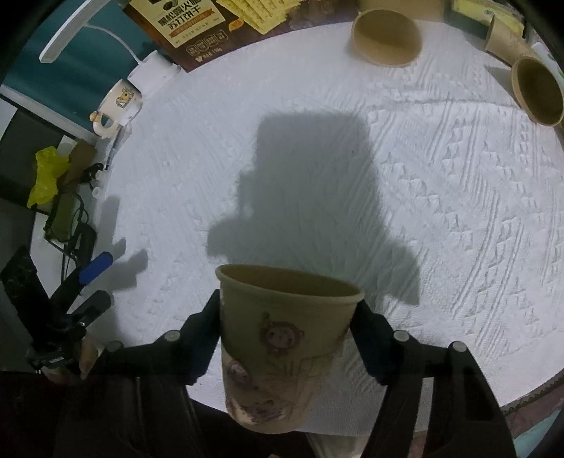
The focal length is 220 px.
Which is closer to where the photo was taken from, the surface at 270,54 or the surface at 380,328? Use a full sentence.
In the comparison between the surface at 270,54 and the surface at 380,328, the closer to the camera is the surface at 380,328.

Let me know the depth of the surface at 215,364. Answer in centimeters. Use a full sentence.
Relative to the camera, the surface at 215,364 sits at a depth of 15.1 centimetres.

Estimate depth: the surface at 325,158. Answer in centimeters. Use a full sentence.
The camera is separated from the surface at 325,158 by 15.6 centimetres.

Depth to the surface at 437,118, please. Answer in centimeters. Tell me briefly.
The camera depth at the surface at 437,118 is 12.6 centimetres.

